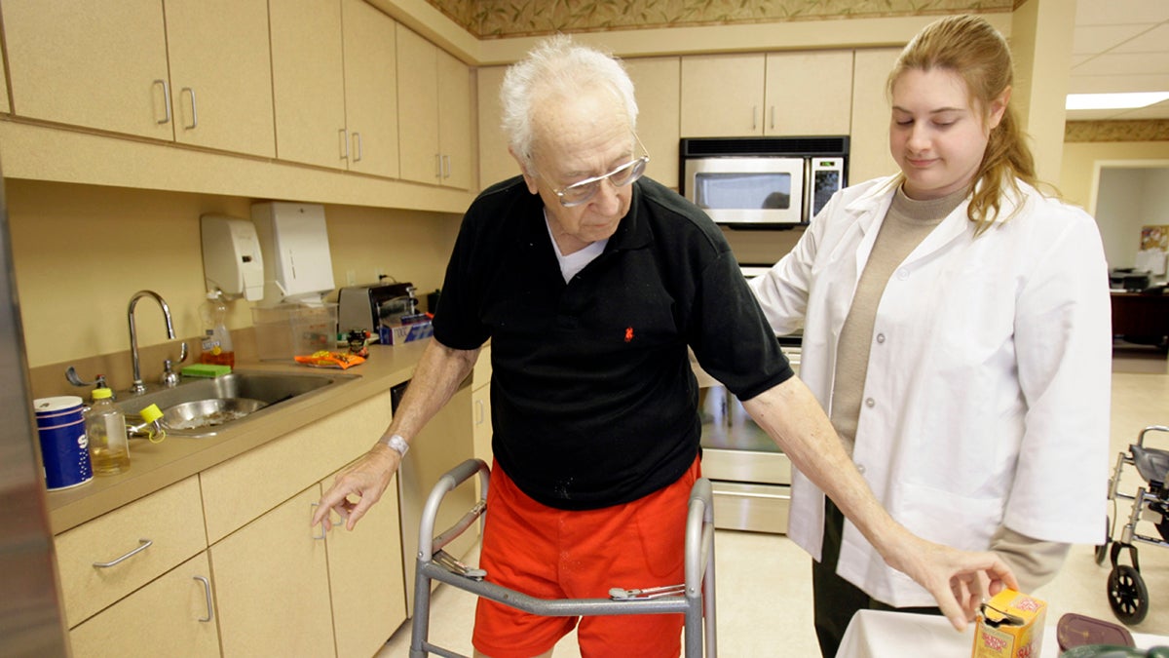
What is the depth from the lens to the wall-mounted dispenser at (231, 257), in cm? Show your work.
Edges: (231, 217), (231, 298)
True span parallel to the image plane ≈ 26.3 cm
Span in the image = 298 - 217 = 81 px
Focal length ≈ 660 px
Distance from the camera = focal length * true span / span in the image = 660 * 26.3 / 81 = 214.3 cm
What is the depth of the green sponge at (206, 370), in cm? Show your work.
Edges: (181, 369), (232, 372)
True span parallel to the image plane ≈ 15.5 cm
Span in the image = sqrt((232 - 181)^2 + (372 - 369)^2) = 51 px
Distance from the camera = focal length * true span / span in the image = 660 * 15.5 / 51 = 200.6 cm
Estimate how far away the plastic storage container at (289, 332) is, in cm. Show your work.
Edges: (254, 331), (336, 331)
True span parallel to the image plane ≈ 29.4 cm
Span in the image = 336 - 254 = 82 px
Distance from the camera = focal length * true span / span in the image = 660 * 29.4 / 82 = 236.6 cm
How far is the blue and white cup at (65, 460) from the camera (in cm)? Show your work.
Edges: (60, 425), (70, 488)
True span parallel to the image plane ≈ 11.2 cm
Span in the image = sqrt((70 - 60)^2 + (488 - 425)^2) = 64 px
Distance from the camera = focal length * true span / span in the image = 660 * 11.2 / 64 = 115.5 cm
